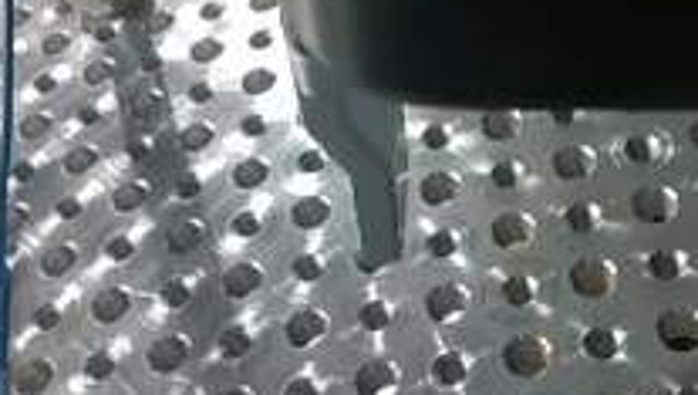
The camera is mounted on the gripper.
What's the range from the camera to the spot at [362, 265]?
8.3 inches
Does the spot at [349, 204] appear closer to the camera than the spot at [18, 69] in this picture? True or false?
true
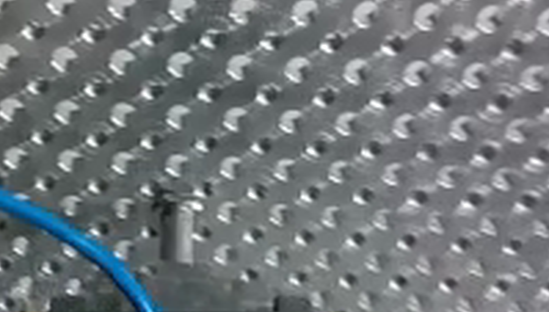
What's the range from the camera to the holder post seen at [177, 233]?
11.5 inches
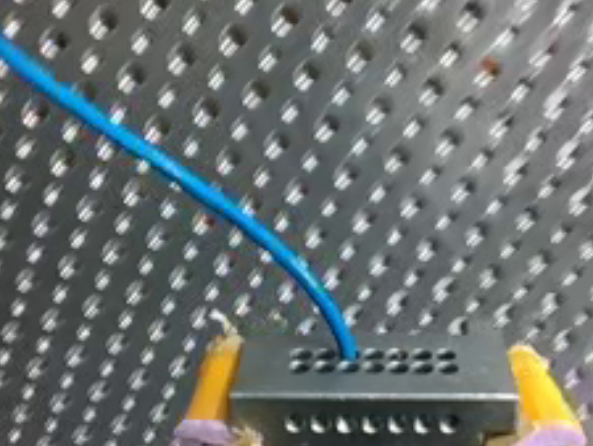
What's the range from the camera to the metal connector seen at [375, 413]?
4.4 inches
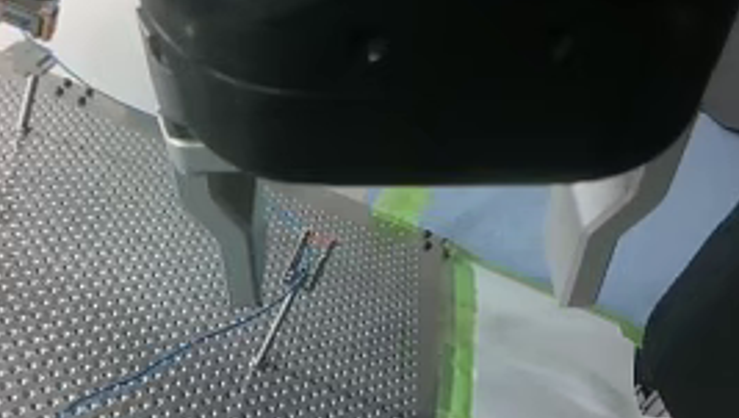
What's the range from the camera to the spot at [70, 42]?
47.8 inches
